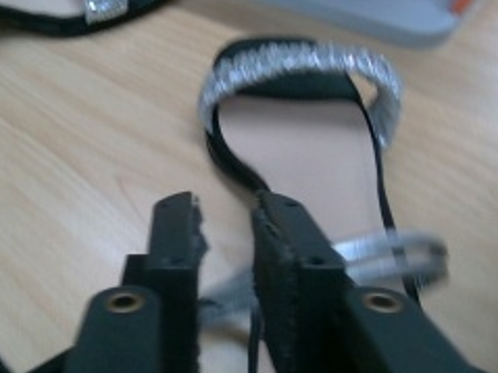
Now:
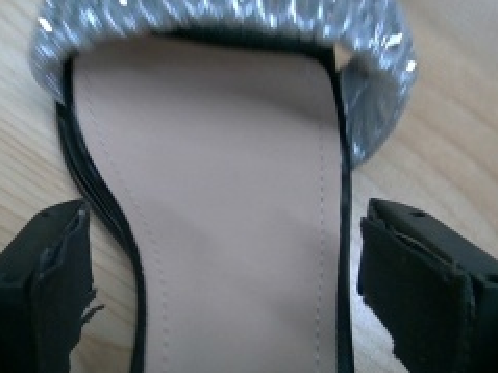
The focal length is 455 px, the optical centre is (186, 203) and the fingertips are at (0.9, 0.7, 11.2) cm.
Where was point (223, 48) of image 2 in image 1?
[299, 99]
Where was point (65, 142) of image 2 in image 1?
[213, 149]
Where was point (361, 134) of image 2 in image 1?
[382, 129]
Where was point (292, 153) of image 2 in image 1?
[344, 141]
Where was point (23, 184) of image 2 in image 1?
[188, 176]
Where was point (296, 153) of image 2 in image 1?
[346, 140]
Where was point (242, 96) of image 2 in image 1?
[312, 119]
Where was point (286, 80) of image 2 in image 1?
[336, 109]
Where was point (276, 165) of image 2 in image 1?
[335, 146]
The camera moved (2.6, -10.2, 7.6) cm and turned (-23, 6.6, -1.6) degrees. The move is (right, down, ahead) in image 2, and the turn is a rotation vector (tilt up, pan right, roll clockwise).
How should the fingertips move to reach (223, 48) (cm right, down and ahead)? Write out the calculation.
In image 1: (299, 99)
Lens distortion: small
Corrected for the turn = (299, 99) rotated by (23, -6.6, 1.6) degrees = (267, -117)
Shift in y = -117 - 48 = -165 px
Pixels from centre = -117 - 203 = -320 px
Depth = (focal length · move down - pixels from centre · move ahead) / shift = (455 · (-10.2) - (-320) · 7.6) / (-165) = (-4641 - (-2432)) / (-165) = -2209 / (-165) = 13.4 cm
Right of the camera = (x - centre x) · depth / focal length = (223 - 186) · 13.4 / 455 = 1.1 cm
Down from the camera = (y - centre y) · depth / focal length = (48 - 203) · 13.4 / 455 = -4.6 cm
Offset = (right, down, depth) - fingertips = (1.1, -4.6, 13.4) - (0.9, 0.7, 11.2) = (0.2, -5.3, 2.2) cm
Between the fingers? no
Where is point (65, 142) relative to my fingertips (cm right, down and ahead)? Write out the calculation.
In image 1: (213, 149)
Lens distortion: small
Corrected for the turn = (213, 149) rotated by (23, -6.6, 1.6) degrees = (164, -57)
Shift in y = -57 - 142 = -199 px
Pixels from centre = -57 - 203 = -260 px
Depth = (focal length · move down - pixels from centre · move ahead) / shift = (455 · (-10.2) - (-260) · 7.6) / (-199) = (-4641 - (-1976)) / (-199) = -2665 / (-199) = 13.4 cm
Right of the camera = (x - centre x) · depth / focal length = (65 - 186) · 13.4 / 455 = -3.6 cm
Down from the camera = (y - centre y) · depth / focal length = (142 - 203) · 13.4 / 455 = -1.8 cm
Offset = (right, down, depth) - fingertips = (-3.6, -1.8, 13.4) - (0.9, 0.7, 11.2) = (-4.5, -2.5, 2.2) cm
Between the fingers? no
